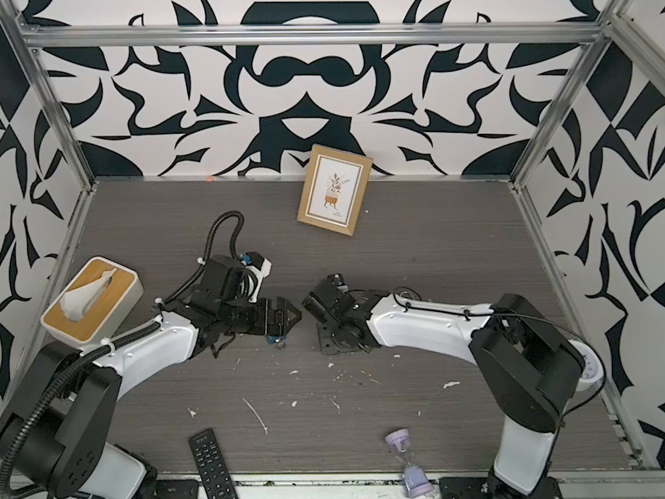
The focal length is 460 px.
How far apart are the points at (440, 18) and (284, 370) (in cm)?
78.6
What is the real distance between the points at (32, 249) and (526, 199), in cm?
127.6
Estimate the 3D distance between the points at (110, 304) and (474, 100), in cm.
95.5
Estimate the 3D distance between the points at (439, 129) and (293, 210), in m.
0.43
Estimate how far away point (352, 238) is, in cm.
111.9
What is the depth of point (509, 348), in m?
0.49
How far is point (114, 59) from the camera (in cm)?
101.6
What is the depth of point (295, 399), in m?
0.87
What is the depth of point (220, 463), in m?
0.78
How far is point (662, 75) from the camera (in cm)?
78.6
